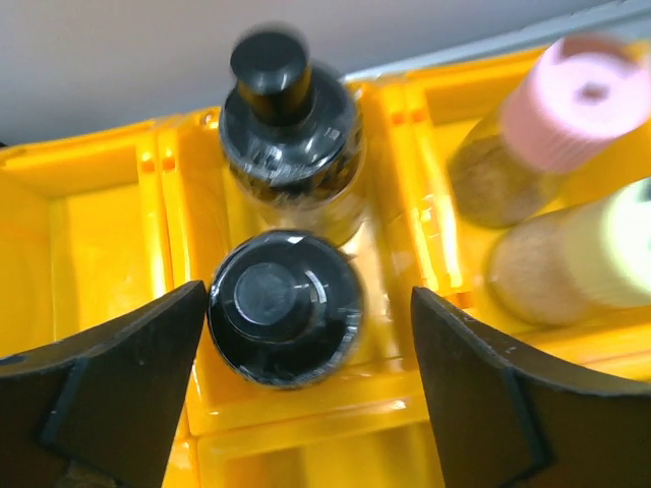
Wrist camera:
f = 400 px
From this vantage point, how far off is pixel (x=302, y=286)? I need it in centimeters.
Approximately 12.8 cm.

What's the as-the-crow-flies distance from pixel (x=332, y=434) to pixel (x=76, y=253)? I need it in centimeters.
20.6 cm

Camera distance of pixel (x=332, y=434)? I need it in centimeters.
The depth is 16.2 cm.

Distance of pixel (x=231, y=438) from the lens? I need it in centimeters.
Pixel (x=231, y=438) sits about 16.3 cm away.

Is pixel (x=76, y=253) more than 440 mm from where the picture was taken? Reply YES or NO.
NO

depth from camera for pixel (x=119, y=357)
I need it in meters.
It's roughly 0.089 m from the lens.

